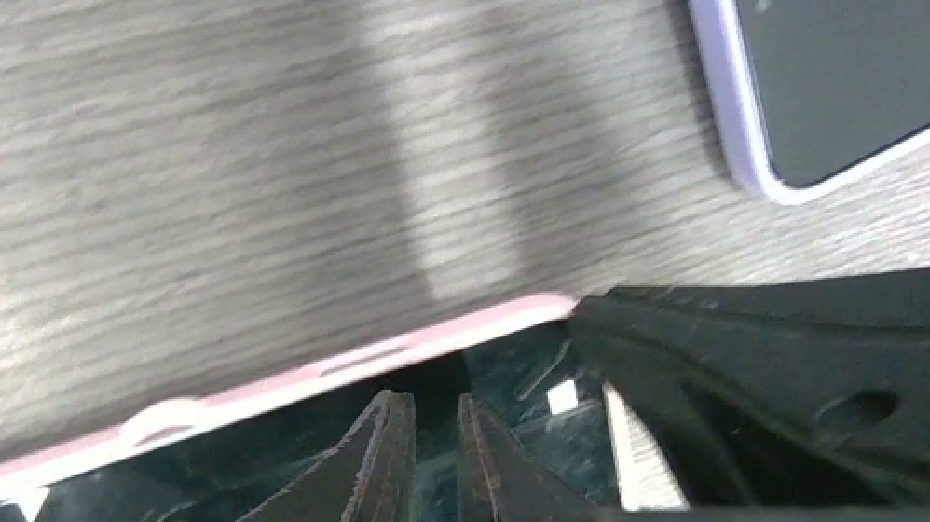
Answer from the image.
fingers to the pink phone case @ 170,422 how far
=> I estimate 52 millimeters.
